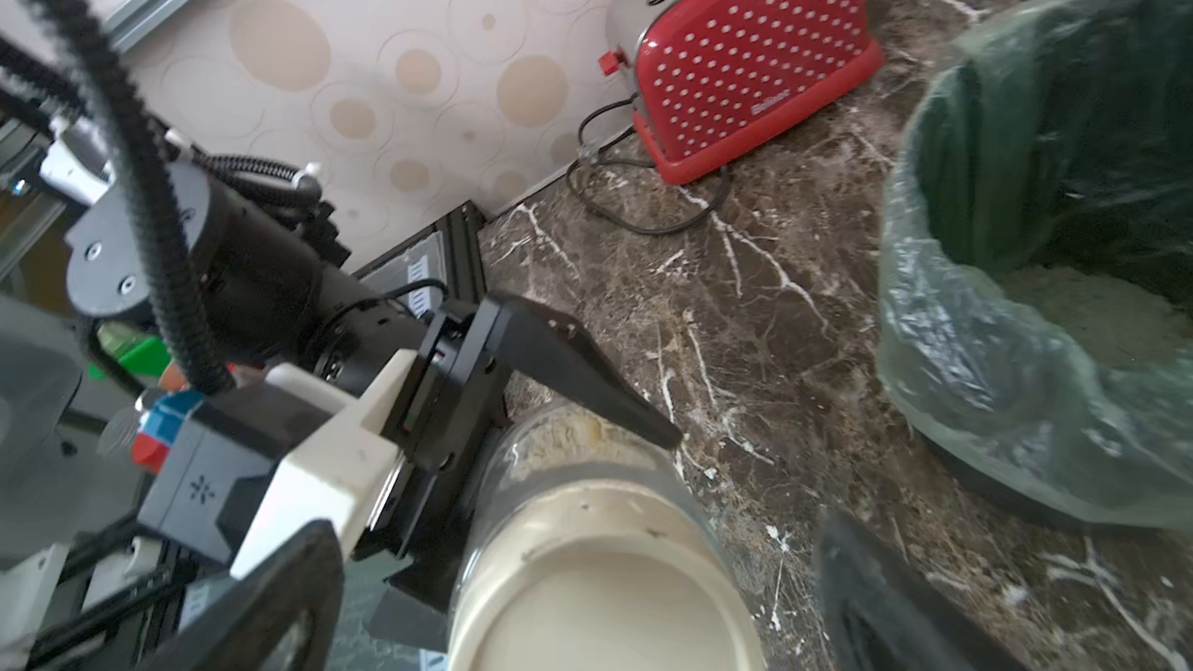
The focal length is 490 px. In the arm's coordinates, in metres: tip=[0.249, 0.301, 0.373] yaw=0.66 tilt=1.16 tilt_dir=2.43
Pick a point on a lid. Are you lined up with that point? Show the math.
Lid: pixel (607, 617)
Spot straight below the gripper: (627, 564)
Offset right in the picture ≈ -0.009 m
Offset up in the picture ≈ -0.010 m
Picture right, in the arm's axes = (cos(yaw), sin(yaw)) = (cos(0.66), sin(0.66)) = (0.790, 0.613)
Picture up, in the arm's axes = (-sin(yaw), cos(yaw)) = (-0.613, 0.790)
Move = offset right · picture right + offset up · picture up = -0.009 · (0.790, 0.613) + (-0.010) · (-0.613, 0.790) = (-0.001, -0.013) m
New position = tip + move = (0.249, 0.301) + (-0.001, -0.013) = (0.248, 0.288) m
Distance to move = √((-0.001)² + (-0.013)²) = 0.013 m
Lined up (within 0.02 m)? 0.013 < 0.02, so yes
